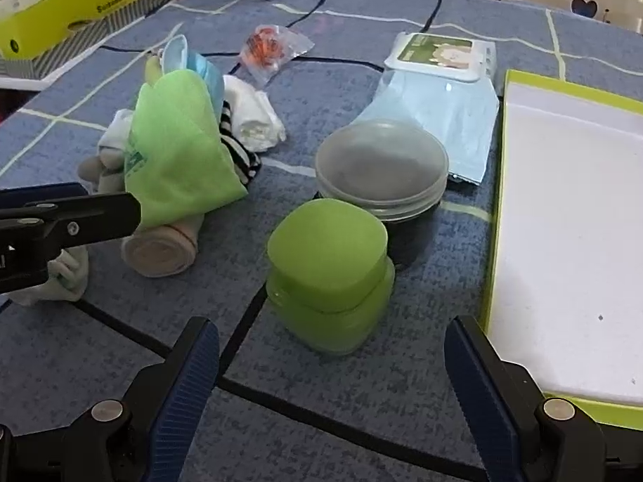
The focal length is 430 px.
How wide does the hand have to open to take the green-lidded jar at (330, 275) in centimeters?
I'd say 6.2 cm.
